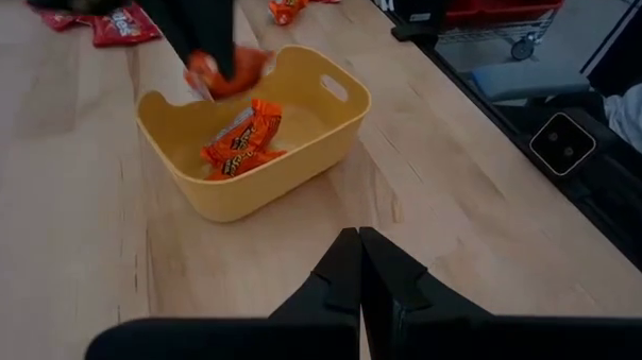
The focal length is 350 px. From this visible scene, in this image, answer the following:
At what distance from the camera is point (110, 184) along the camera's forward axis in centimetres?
25.4

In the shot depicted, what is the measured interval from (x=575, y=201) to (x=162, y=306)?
333 millimetres

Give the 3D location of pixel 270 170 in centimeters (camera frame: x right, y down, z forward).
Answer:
(-3.2, -0.6, 21.6)

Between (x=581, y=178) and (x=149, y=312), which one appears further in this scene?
(x=581, y=178)

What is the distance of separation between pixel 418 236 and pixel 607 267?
148 mm

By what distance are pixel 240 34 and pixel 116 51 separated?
0.442 ft

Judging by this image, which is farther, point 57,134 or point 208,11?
point 57,134

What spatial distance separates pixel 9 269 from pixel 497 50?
6.787 ft

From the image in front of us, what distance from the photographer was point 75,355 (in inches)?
7.18

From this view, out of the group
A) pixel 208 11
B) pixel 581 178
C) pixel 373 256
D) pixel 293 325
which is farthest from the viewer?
pixel 581 178

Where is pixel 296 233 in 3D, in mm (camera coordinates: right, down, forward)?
(-18, 38, 246)

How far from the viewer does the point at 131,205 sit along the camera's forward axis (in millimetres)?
245

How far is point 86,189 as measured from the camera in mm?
249

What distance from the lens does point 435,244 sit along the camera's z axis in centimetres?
25.4

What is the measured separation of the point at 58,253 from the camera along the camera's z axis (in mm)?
217

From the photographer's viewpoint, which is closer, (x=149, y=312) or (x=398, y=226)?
(x=149, y=312)

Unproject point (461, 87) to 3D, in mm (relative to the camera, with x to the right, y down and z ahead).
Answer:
(160, -105, 391)

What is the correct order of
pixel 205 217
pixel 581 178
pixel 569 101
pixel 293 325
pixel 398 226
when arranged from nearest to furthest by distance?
pixel 293 325
pixel 205 217
pixel 398 226
pixel 581 178
pixel 569 101

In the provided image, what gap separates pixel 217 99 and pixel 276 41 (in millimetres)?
228

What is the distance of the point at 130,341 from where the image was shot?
3.6cm

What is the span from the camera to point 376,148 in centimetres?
31.2

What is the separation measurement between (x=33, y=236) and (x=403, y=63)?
0.385m

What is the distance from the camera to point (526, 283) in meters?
0.242
